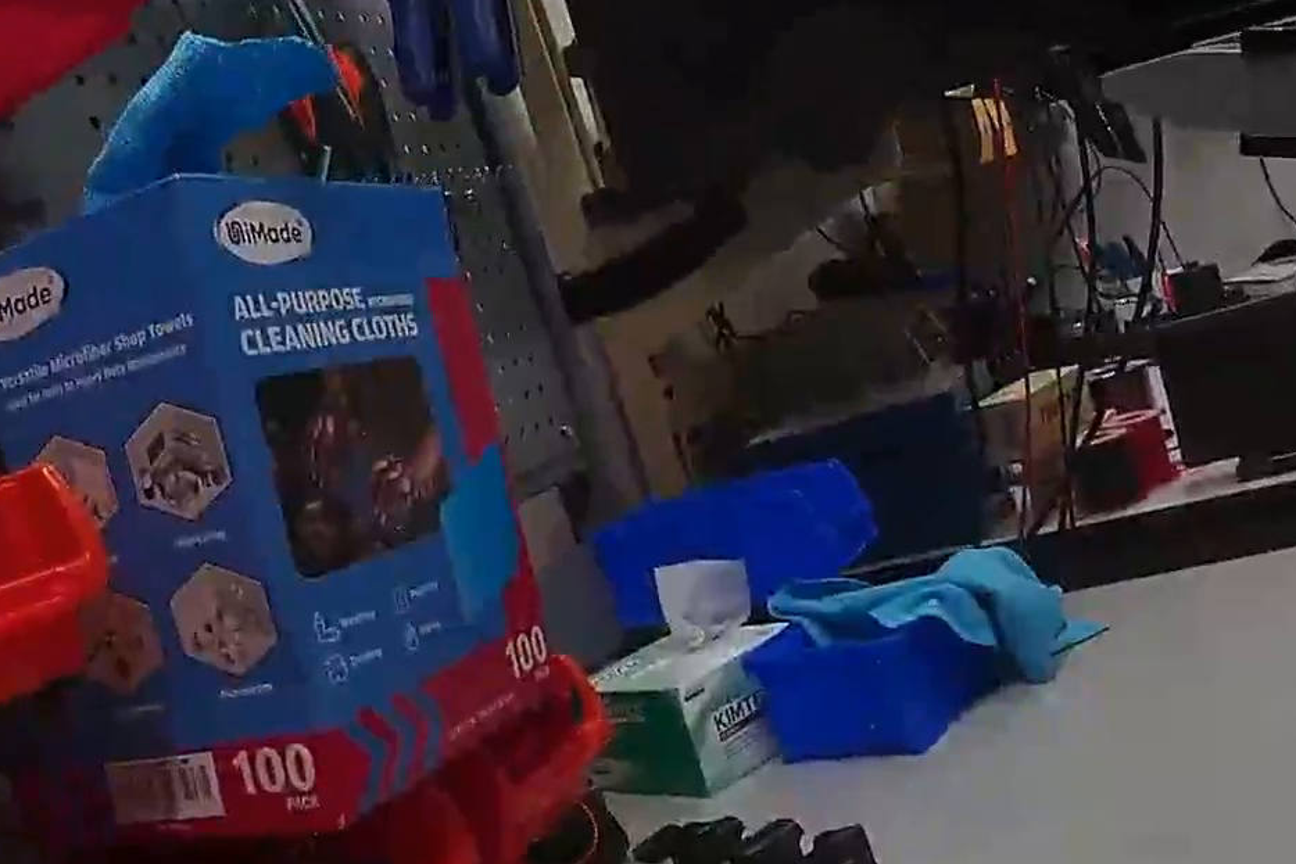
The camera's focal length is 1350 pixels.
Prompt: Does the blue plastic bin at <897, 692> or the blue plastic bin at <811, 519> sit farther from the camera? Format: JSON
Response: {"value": "blue plastic bin at <811, 519>"}

